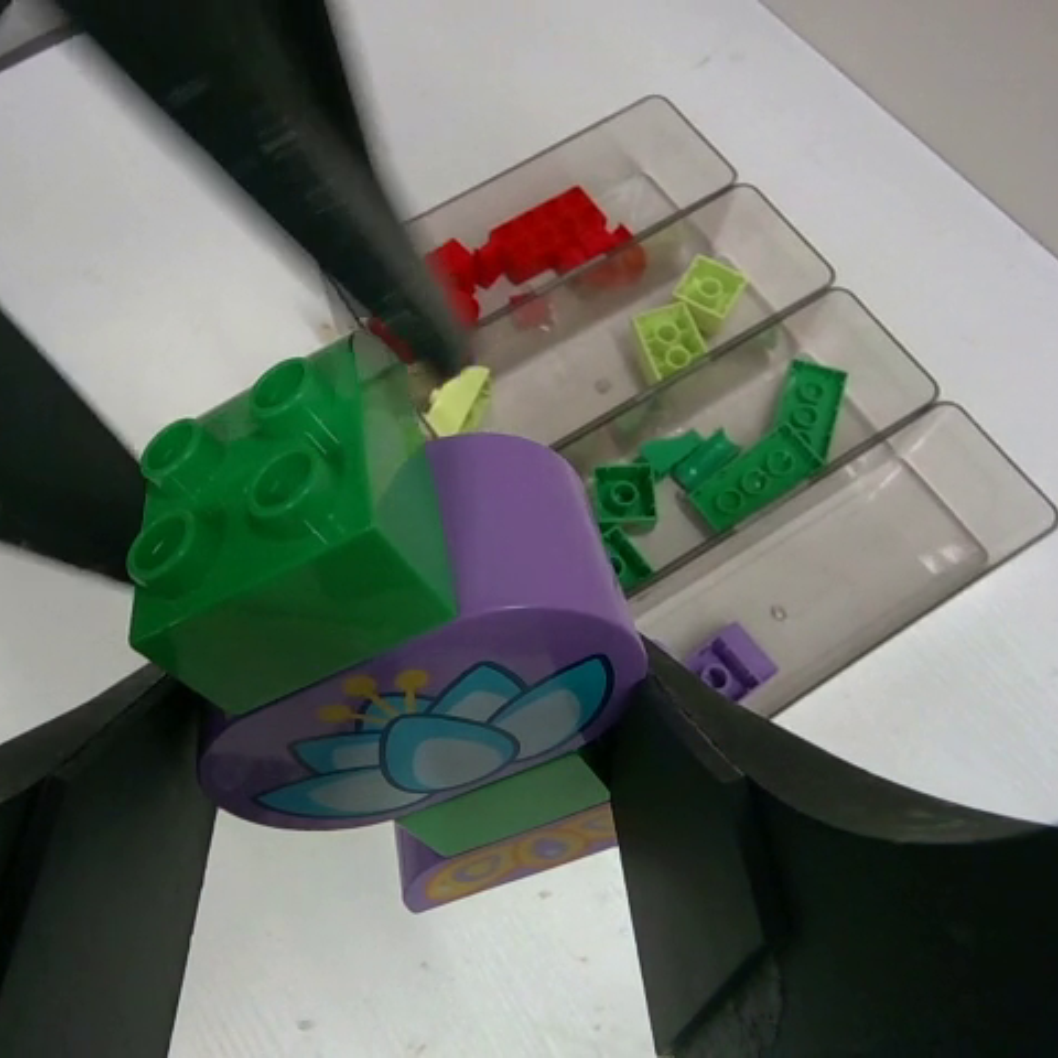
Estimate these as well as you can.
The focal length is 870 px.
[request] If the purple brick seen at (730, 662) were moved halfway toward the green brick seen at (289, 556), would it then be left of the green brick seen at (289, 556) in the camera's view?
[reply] no
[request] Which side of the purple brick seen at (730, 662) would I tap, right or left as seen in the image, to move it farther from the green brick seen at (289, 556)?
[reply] left
